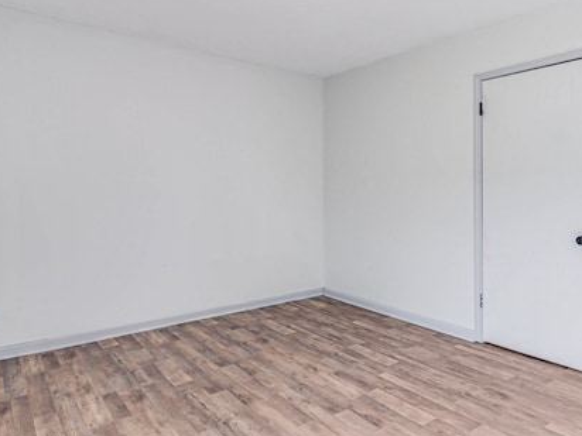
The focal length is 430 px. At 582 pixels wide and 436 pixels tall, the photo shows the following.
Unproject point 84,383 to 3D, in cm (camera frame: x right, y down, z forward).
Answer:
(-132, 106, 290)

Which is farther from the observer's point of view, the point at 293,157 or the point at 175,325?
the point at 293,157

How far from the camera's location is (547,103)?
291 centimetres

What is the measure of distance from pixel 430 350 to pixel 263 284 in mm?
1942

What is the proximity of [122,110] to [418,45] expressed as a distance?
8.73 feet

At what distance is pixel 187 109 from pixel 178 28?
0.75m

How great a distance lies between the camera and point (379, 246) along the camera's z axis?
4.34 meters

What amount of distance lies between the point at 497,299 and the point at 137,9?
3497 mm

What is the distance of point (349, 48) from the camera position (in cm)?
388

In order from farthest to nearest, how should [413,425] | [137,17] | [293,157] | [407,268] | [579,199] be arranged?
[293,157]
[407,268]
[137,17]
[579,199]
[413,425]

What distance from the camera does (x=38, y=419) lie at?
2.46m

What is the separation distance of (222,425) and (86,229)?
2.05 metres

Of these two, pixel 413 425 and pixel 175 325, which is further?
pixel 175 325

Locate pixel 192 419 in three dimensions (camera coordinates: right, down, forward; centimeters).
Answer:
(-52, 110, 241)

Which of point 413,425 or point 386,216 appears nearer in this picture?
point 413,425

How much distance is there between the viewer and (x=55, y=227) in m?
3.46

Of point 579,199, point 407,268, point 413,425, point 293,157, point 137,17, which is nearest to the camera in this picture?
point 413,425

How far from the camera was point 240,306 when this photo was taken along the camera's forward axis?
14.6 feet

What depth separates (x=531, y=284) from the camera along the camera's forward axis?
3087mm

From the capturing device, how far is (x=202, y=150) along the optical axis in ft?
13.6

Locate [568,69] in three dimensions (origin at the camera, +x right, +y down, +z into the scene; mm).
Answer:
(1907, -1017, 2773)

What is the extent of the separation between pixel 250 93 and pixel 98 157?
5.36ft

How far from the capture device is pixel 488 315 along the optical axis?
3.37 metres
